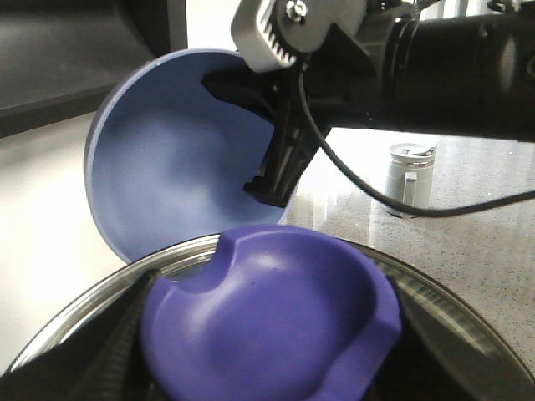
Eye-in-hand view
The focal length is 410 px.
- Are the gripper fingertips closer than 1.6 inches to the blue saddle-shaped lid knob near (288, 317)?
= yes
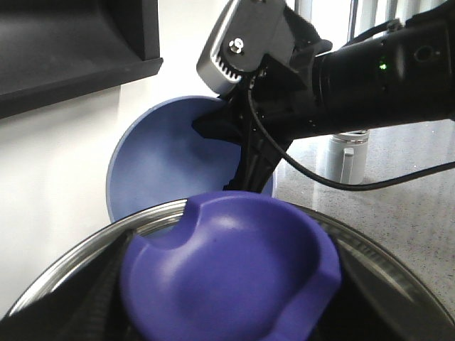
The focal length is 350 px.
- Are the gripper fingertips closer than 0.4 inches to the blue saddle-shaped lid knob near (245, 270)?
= no
